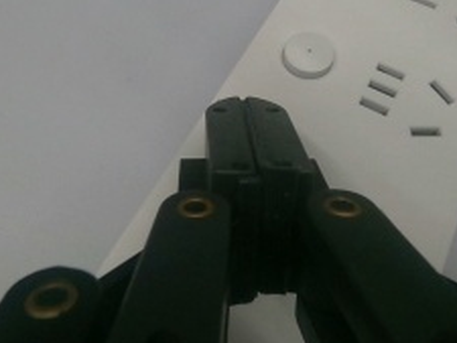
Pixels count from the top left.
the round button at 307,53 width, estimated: 1.4 cm.
